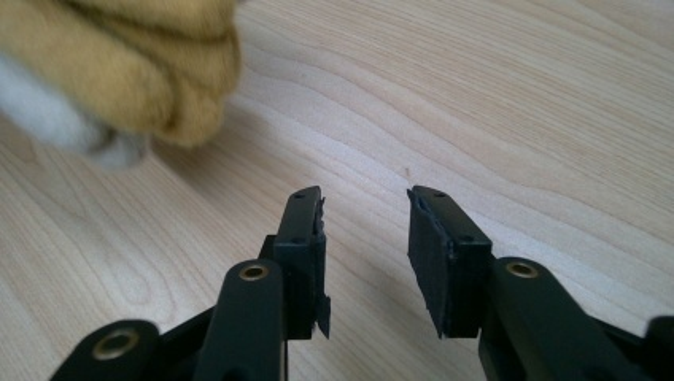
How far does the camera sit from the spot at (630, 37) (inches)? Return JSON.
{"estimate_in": 6.5}
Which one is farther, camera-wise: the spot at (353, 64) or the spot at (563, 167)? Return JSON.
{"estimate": "spot at (353, 64)"}
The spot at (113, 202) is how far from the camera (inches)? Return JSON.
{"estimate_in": 6.1}
